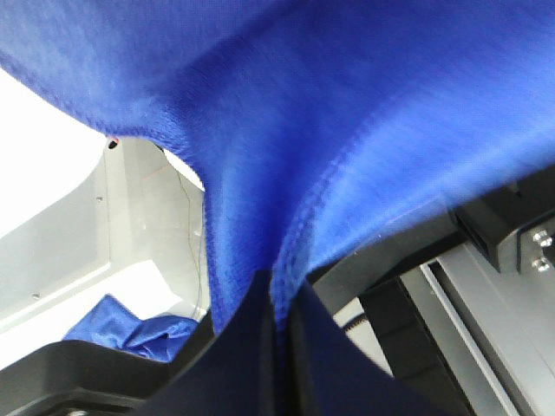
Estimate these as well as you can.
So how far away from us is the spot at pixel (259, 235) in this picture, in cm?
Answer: 13.2
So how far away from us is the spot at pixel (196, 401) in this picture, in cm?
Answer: 6.2
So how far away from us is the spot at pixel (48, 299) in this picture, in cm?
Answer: 74.3
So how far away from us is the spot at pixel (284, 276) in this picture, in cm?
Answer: 10.9
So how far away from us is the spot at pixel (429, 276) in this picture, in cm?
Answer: 38.3
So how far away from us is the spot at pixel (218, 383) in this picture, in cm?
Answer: 6.7
